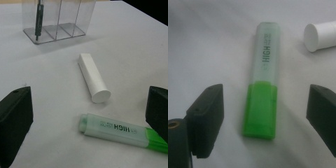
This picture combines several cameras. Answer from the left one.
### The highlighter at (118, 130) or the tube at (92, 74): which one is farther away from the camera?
tube

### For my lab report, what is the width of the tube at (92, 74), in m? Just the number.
0.024

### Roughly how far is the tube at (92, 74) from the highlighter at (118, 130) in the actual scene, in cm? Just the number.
8.6

